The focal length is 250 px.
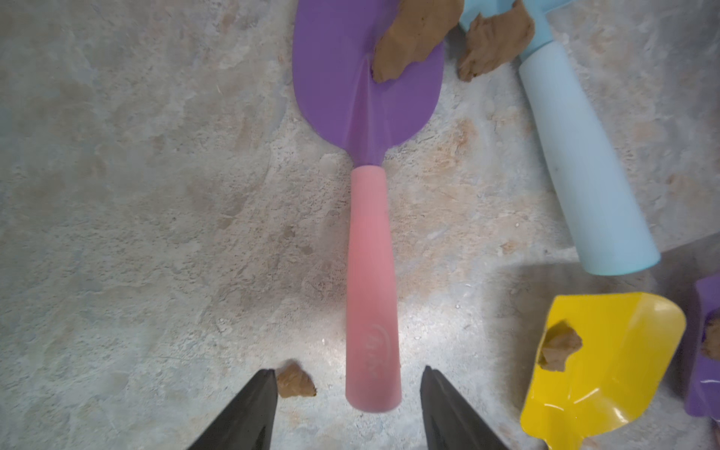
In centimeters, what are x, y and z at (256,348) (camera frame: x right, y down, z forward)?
(-5.2, 5.8, 14.0)

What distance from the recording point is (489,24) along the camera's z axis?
11.0cm

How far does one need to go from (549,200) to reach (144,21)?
0.22 m

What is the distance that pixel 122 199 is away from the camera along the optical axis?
12.9 centimetres

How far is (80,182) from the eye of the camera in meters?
0.13

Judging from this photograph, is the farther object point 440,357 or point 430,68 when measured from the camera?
point 440,357

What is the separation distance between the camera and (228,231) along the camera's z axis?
0.13m

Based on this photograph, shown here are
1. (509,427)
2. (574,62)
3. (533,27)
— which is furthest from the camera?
(509,427)

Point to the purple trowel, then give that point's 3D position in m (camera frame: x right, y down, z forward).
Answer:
(338, 78), at (-0.006, -0.072, 0.122)

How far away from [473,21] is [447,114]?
37 mm

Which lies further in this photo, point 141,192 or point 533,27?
point 141,192

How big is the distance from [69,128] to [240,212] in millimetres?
91

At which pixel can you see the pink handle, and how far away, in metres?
(372, 273), 0.106 metres

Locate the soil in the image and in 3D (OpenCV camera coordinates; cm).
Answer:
(413,35), at (2.7, -8.2, 10.9)

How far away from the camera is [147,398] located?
143 millimetres

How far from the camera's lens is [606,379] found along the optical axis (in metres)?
0.14

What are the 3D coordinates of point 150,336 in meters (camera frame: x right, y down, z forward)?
(-0.110, 0.051, 0.138)

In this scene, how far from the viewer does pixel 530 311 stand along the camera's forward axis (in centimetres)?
13.9

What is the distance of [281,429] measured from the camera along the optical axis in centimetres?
14.6

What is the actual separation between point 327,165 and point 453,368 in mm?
126
